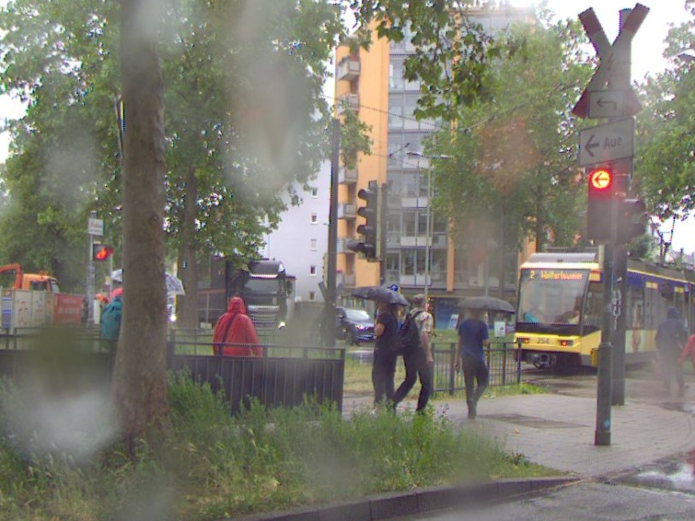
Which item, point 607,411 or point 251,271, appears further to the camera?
point 251,271

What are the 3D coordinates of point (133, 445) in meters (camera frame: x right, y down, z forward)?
(-1.60, 1.33, 6.57)

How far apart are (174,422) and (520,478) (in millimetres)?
3005

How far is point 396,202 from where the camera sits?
2683 inches

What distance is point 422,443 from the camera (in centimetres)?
889

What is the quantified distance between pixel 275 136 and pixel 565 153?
1983 cm

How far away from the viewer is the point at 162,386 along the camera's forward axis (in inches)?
293

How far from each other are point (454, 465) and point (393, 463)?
62 cm

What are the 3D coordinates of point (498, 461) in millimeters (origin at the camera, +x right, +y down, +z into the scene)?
(1397, 1817, 8586)

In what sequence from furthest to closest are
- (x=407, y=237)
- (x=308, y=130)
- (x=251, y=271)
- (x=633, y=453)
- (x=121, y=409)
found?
1. (x=407, y=237)
2. (x=251, y=271)
3. (x=308, y=130)
4. (x=633, y=453)
5. (x=121, y=409)

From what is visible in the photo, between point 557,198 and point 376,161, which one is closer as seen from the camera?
point 557,198

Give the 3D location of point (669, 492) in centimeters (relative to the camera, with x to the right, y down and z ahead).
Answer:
(264, 184, 770)

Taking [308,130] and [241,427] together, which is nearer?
[241,427]

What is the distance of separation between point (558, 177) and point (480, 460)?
4045 mm

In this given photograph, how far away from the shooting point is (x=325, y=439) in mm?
8166

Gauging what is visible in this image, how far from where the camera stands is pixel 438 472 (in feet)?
26.1

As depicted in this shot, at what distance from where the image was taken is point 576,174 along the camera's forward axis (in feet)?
36.9

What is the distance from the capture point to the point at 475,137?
5036 centimetres

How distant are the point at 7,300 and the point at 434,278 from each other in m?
41.2

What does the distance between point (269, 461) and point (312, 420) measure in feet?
4.63

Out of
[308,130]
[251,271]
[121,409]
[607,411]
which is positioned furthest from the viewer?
[251,271]

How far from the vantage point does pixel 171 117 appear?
25.9 metres

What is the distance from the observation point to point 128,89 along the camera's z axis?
23.2 ft
